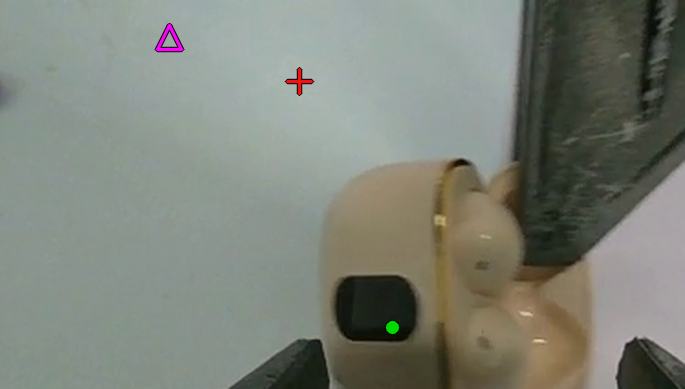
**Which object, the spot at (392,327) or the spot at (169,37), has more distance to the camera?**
the spot at (169,37)

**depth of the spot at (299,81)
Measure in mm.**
527 mm

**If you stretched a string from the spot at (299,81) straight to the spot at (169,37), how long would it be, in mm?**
100 mm

